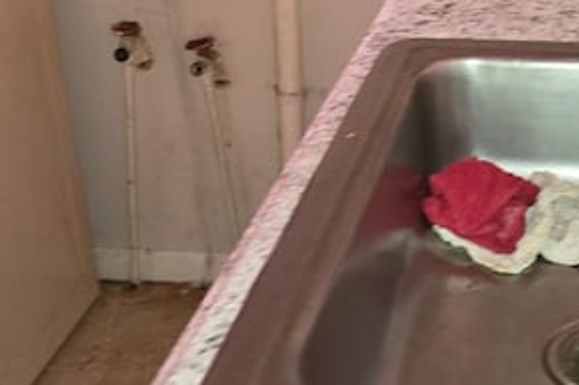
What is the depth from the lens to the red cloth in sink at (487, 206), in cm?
116.2
